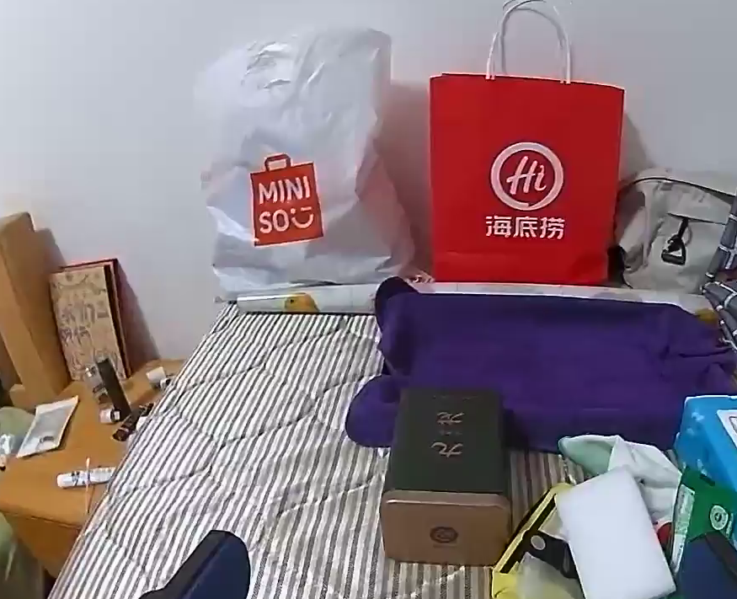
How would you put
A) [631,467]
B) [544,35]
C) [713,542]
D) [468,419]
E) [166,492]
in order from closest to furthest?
[713,542]
[631,467]
[468,419]
[166,492]
[544,35]

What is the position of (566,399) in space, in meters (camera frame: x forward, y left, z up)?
(0.448, -0.183, -0.091)

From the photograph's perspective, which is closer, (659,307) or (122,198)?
(659,307)

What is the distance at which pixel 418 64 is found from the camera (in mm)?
652

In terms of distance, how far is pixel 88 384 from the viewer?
2.863 feet

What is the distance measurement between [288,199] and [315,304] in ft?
0.427

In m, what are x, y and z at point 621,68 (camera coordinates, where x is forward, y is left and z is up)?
(0.605, -0.325, 0.335)

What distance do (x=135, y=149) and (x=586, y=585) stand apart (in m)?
0.830

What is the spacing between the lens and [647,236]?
23.75 inches

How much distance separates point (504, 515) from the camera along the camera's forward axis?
0.282 metres

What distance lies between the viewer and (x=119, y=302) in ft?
2.898

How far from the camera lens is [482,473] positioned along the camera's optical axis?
11.98 inches

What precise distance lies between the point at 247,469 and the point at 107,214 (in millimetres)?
613

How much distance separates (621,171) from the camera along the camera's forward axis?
0.667 m

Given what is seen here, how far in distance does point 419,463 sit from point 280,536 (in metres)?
0.124

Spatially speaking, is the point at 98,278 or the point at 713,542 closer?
the point at 713,542

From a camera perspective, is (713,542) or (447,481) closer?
(713,542)

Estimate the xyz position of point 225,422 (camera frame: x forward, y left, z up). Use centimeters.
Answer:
(47.4, 14.0, -11.2)

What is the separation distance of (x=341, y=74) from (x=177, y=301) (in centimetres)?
50.5

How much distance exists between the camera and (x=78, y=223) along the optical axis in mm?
832

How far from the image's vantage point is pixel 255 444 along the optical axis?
1.455ft

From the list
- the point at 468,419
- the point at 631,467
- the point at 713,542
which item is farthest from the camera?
the point at 468,419

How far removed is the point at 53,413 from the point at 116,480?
20.39 inches
